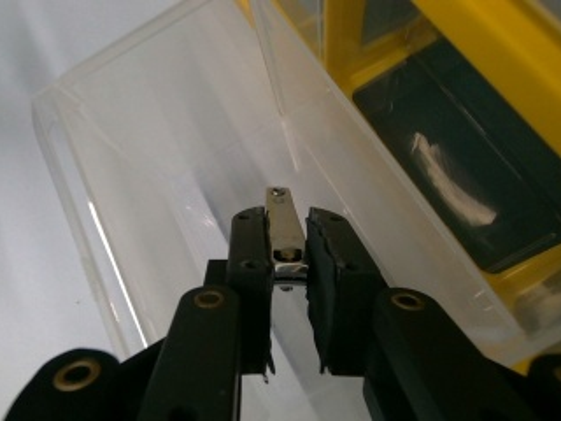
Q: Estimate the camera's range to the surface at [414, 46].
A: roughly 19.1 centimeters
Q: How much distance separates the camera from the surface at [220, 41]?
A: roughly 23.7 centimeters
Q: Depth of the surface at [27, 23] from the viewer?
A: roughly 26.1 centimeters
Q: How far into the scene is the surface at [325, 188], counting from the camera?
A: roughly 20.0 centimeters
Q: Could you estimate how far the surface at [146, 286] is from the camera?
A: roughly 19.2 centimeters
